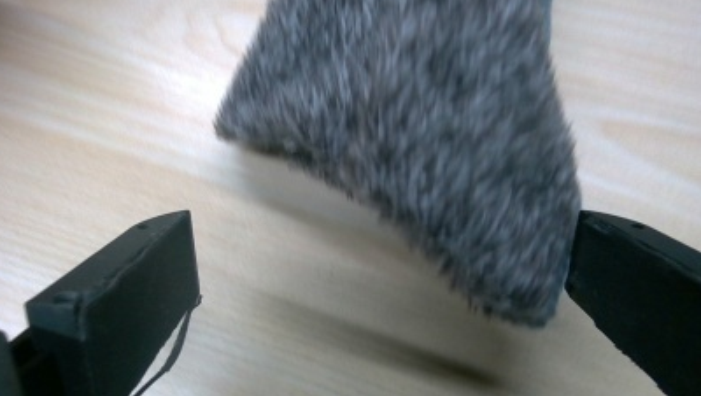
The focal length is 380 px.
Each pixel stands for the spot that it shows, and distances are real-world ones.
range the spot at pixel 619,312 to the spot at pixel 416,351:
2.3 inches
range the spot at pixel 63,18 to the spot at pixel 368,265:
6.6 inches
range the spot at pixel 211,270 to the spot at pixel 237,51:
3.5 inches
depth to the spot at pixel 56,212:
5.2 inches
the spot at pixel 368,265 camera range:
4.9 inches
the spot at pixel 416,351 depth:
4.5 inches
the spot at pixel 619,312 camera distance:
2.9 inches
